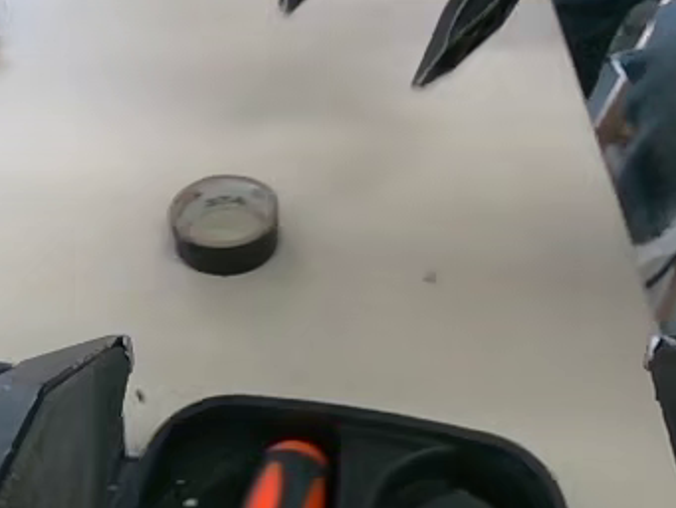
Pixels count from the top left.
camera-nearest of the spot at pixel (248,380) and the spot at pixel (433,245) = spot at pixel (248,380)
camera-nearest of the spot at pixel (139,503) and the spot at pixel (143,306) = spot at pixel (139,503)
camera-nearest of the spot at pixel (248,161) and the spot at pixel (240,256) = spot at pixel (240,256)
